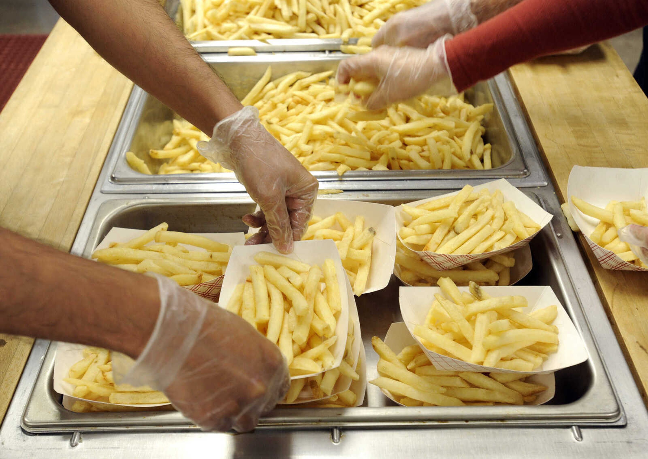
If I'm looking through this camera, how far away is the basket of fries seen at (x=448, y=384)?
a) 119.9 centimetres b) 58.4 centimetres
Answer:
b
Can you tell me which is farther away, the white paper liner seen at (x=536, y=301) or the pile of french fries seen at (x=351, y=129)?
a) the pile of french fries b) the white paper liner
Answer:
a
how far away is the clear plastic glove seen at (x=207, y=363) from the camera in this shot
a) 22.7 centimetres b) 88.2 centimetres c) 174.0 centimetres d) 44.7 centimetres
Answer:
d
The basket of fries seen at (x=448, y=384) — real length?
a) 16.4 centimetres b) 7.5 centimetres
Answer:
a
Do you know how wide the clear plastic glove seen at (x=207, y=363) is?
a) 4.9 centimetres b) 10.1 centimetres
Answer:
b
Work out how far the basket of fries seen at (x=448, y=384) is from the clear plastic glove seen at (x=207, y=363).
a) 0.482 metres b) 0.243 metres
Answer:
b
